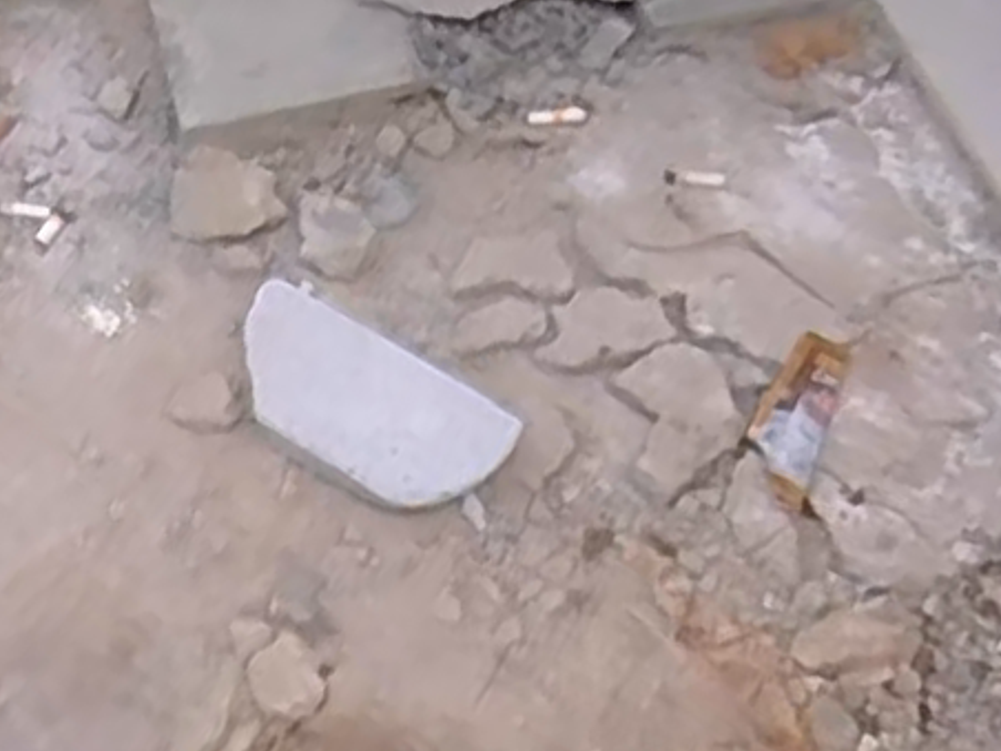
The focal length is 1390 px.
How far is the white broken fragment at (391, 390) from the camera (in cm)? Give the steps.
Endpoints: (247, 313), (503, 464)
Physical size ~ 15.7 cm
Apparent size = sqrt((503 - 247)**2 + (464 - 313)**2) = 297 px
Distance = focal length * physical size / apparent size = 1390 * 15.7 / 297 = 73.5 cm
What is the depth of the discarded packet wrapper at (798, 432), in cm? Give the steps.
Endpoints: (834, 341), (780, 499)
Physical size ~ 9.0 cm
Apparent size = sqrt((834 - 780)**2 + (499 - 341)**2) = 167 px
Distance = focal length * physical size / apparent size = 1390 * 9.0 / 167 = 74.9 cm
